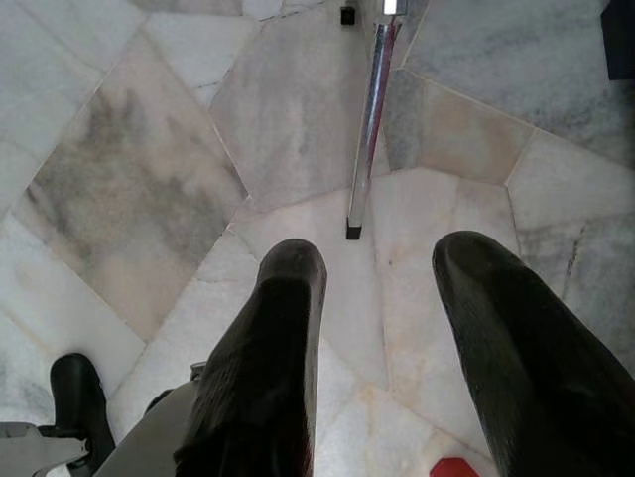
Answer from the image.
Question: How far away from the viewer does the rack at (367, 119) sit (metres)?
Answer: It's about 0.47 m away.

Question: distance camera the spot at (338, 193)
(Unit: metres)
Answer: I'd estimate 0.67 m.

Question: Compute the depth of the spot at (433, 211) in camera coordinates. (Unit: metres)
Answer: The depth is 0.67 m.

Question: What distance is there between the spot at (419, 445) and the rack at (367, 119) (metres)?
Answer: ~0.53 m

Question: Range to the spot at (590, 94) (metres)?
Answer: That's 0.69 m.

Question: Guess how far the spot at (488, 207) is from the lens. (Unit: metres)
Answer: The spot at (488, 207) sits about 0.68 m away.

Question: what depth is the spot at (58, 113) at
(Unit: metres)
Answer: 0.66 m or so.

